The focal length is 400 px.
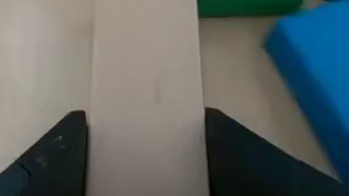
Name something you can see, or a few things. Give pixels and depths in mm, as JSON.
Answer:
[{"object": "pale wood bar", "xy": [148, 99], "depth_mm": 97}]

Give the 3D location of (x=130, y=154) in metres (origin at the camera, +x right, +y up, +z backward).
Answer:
(-0.010, -0.013, -0.092)

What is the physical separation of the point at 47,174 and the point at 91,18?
5.3 centimetres

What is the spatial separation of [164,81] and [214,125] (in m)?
0.016

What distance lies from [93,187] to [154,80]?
2.9cm

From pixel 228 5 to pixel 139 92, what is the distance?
0.122ft

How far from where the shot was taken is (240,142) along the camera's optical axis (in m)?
0.088

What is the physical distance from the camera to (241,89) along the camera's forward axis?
4.33 inches

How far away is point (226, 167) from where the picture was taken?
0.287 ft

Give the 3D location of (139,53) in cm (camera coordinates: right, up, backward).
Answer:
(-0.9, 1.1, -10.1)

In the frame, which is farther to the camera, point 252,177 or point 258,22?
point 258,22

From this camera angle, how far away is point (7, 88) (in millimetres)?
97

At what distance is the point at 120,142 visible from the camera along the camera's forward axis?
92 mm

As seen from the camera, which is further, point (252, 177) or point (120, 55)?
point (120, 55)

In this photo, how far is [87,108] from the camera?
0.100 meters

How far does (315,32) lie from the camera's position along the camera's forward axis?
10.4 cm

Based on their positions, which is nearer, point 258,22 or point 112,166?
point 112,166

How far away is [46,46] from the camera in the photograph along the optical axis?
0.103 m
